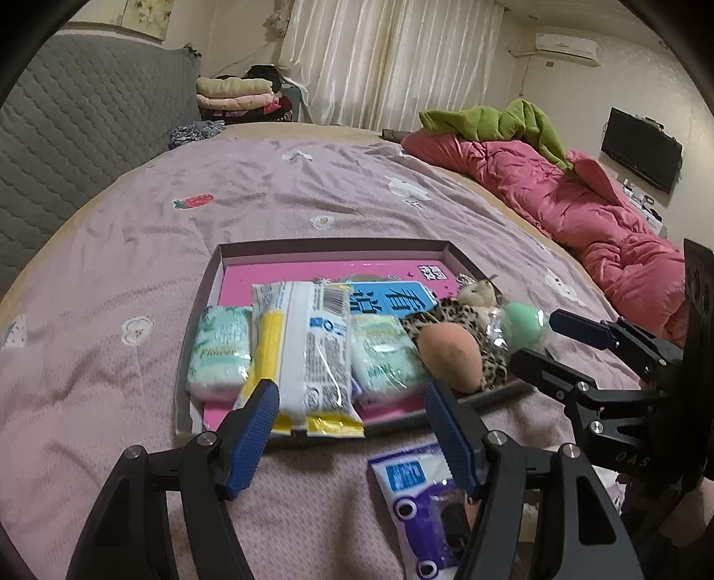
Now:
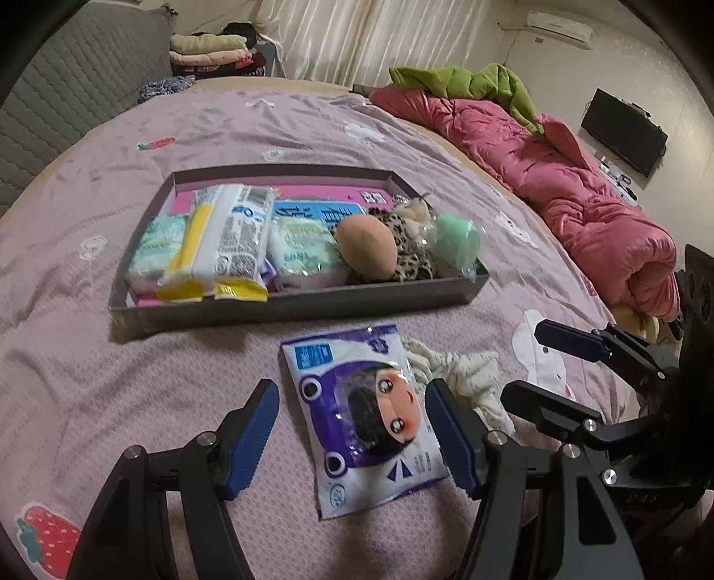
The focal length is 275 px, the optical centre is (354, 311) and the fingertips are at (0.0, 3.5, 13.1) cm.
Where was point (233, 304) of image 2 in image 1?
[326, 439]
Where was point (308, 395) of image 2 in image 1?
[403, 514]
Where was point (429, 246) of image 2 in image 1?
[504, 343]
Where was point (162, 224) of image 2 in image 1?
[219, 320]
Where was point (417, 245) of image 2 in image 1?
[493, 343]
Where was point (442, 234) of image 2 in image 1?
[517, 329]
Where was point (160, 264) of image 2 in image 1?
[228, 377]
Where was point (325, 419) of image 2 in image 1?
[420, 534]
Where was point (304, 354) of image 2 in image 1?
[396, 474]
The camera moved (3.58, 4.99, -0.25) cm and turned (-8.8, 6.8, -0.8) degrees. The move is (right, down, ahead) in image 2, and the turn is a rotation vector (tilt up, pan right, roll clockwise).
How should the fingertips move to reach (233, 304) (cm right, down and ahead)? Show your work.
Match in image 1: (326, 439)
Lens distortion: too large to triangulate
Depth ≈ 15.0 cm
Right of the camera ≈ -7.1 cm
Down from the camera ≈ -0.4 cm
From the fingertips = (right, down, depth) - fingertips = (-7.1, -0.4, 15.0) - (0.0, 3.5, 13.1) = (-7.1, -3.9, 1.9) cm
Between the fingers? no
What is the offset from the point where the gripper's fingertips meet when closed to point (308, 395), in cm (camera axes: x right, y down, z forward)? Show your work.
Match in image 1: (403, 514)
Lens distortion: too large to triangulate
Depth ≈ 14.7 cm
Right of the camera ≈ -2.6 cm
Down from the camera ≈ 4.6 cm
From the fingertips = (right, down, depth) - fingertips = (-2.6, 4.6, 14.7) - (0.0, 3.5, 13.1) = (-2.6, 1.1, 1.6) cm
Between the fingers? maybe
